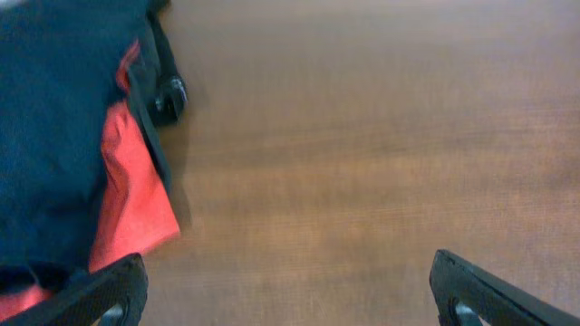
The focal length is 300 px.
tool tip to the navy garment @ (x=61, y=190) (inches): 8.2
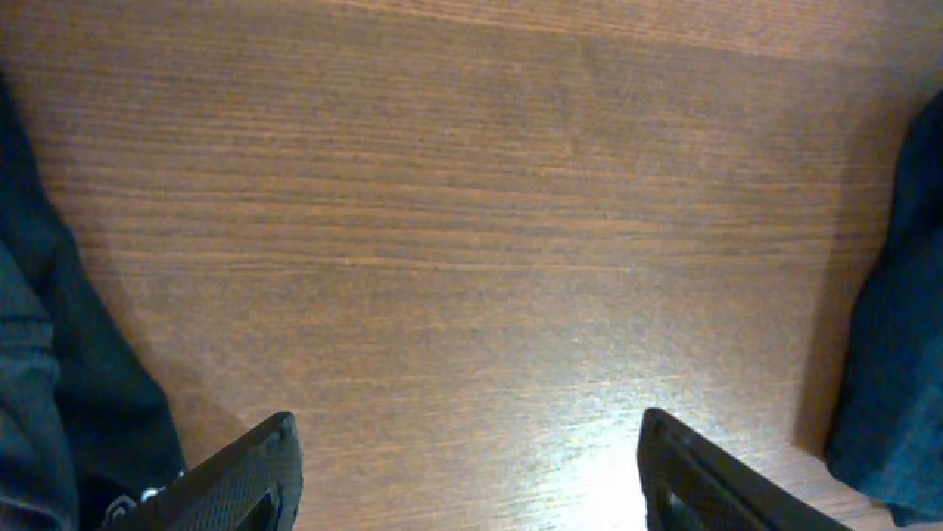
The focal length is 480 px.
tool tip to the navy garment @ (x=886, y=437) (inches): 10.1
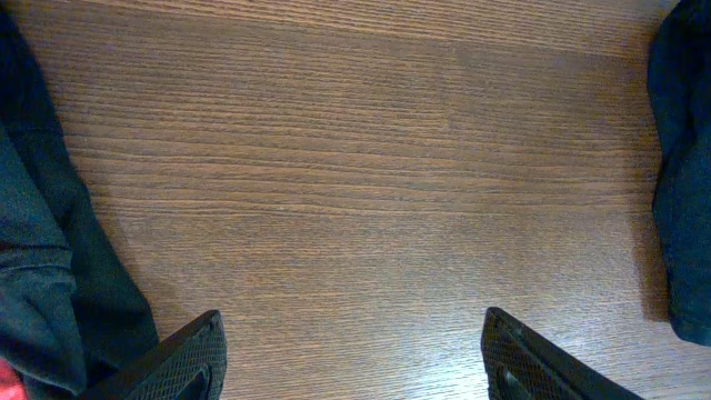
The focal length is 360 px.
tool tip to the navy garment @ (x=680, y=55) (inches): 11.4
